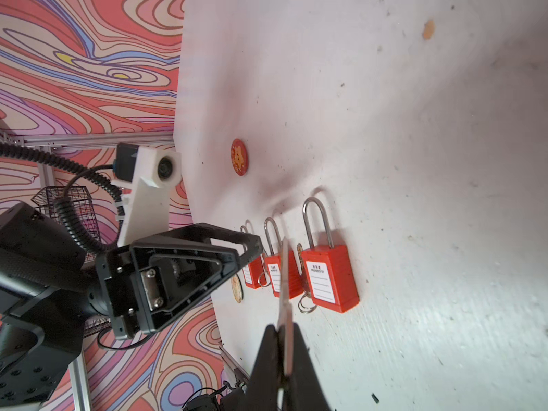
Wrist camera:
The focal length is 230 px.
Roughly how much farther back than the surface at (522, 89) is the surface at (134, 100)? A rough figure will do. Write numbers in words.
Six hundred six millimetres

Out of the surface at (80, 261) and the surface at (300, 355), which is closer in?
The surface at (300, 355)

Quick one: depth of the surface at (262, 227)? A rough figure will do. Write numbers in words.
Three hundred sixteen millimetres

